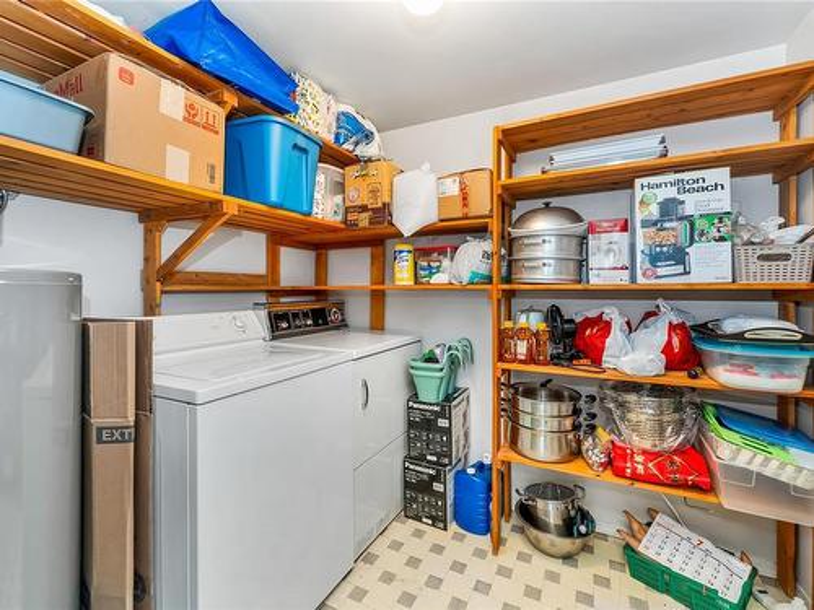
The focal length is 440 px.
**Question:** Please give distance of the cardboard box at pixel (147, 121) from the red plastic bag at pixel (661, 466).
[a] 3.0 m
[b] 2.1 m
**Answer:** b

**Question:** What distance separates the dryer from the camera?
[a] 3.3 m
[b] 1.9 m
**Answer:** b

**Question:** Of the white washer lid at pixel (233, 370) and the red plastic bag at pixel (661, 466), which sits deeper in the scene?
[a] the red plastic bag
[b] the white washer lid
**Answer:** a

**Question:** How far from the camera would you say the white box at pixel (684, 226) is?
[a] 1.6 m
[b] 2.3 m
[c] 4.7 m
[d] 3.3 m
**Answer:** a

